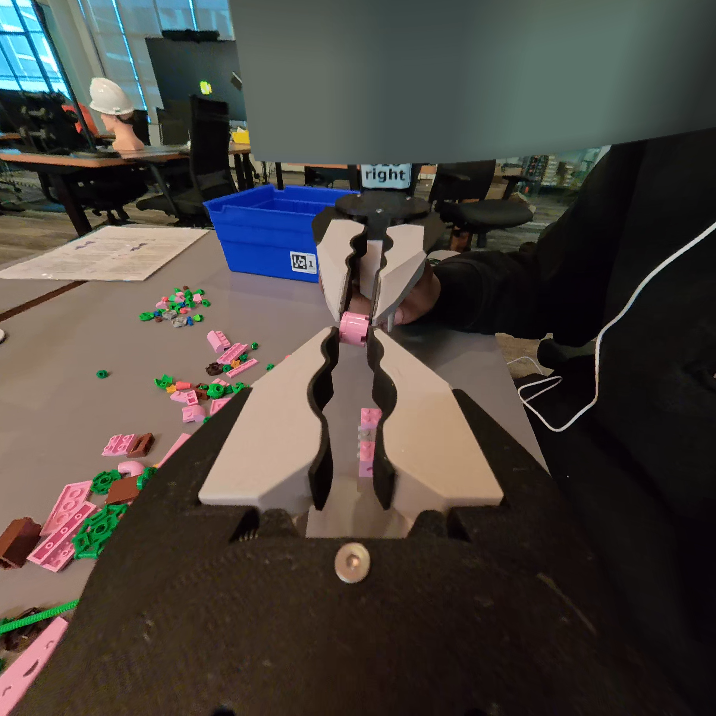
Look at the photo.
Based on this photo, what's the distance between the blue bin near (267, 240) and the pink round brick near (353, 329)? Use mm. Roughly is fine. The blue bin near (267, 240) and the pink round brick near (353, 329) are 362 millimeters apart.
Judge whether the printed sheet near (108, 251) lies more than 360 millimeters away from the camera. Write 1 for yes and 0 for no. 1
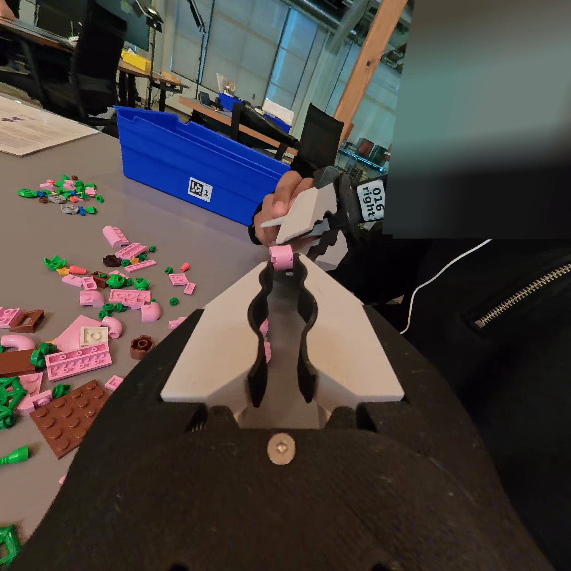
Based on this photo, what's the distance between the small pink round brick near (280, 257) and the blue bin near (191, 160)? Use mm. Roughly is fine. The small pink round brick near (280, 257) and the blue bin near (191, 160) are 348 millimeters apart.
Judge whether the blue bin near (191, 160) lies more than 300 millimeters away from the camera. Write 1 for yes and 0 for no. 1
